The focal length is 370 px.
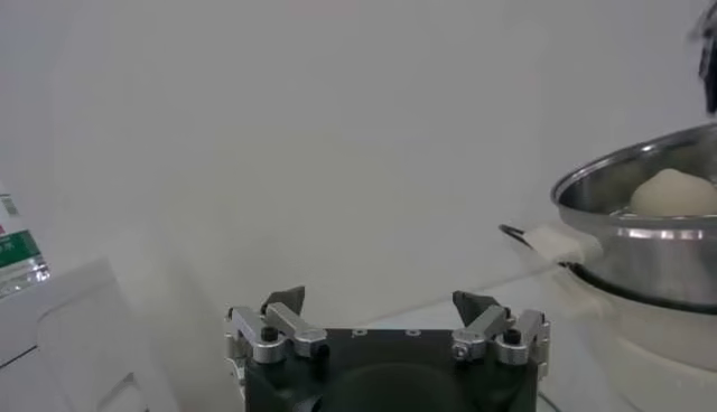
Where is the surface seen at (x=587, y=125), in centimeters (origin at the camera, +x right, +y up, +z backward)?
(38.7, 14.6, -62.0)

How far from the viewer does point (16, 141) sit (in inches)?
25.75

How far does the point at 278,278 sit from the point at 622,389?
1.741 feet

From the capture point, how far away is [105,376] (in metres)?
0.54

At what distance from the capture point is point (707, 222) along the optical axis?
0.776ft

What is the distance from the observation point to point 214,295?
70.3cm

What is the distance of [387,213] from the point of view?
66.4 cm

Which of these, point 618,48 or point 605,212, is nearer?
point 605,212

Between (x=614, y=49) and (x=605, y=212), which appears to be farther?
(x=614, y=49)

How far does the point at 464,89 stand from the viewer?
0.62 meters

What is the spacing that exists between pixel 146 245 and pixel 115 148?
0.18m

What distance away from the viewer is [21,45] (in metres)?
0.62

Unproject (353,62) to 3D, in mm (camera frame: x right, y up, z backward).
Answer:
(-9, 251, -619)

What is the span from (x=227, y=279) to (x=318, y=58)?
1.414ft

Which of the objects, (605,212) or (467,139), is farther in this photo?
(467,139)

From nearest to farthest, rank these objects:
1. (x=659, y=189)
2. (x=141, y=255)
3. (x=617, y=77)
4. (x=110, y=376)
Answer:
1. (x=659, y=189)
2. (x=110, y=376)
3. (x=617, y=77)
4. (x=141, y=255)

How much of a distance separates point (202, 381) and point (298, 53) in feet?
2.14

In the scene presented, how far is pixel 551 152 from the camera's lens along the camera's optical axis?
2.073ft

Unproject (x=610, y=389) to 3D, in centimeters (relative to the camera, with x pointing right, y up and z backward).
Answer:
(26.2, -18.4, -38.1)

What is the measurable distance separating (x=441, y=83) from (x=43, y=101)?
2.274 feet

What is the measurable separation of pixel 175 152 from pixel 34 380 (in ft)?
1.25

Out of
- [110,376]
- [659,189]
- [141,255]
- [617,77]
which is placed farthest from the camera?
[141,255]

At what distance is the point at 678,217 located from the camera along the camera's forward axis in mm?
249
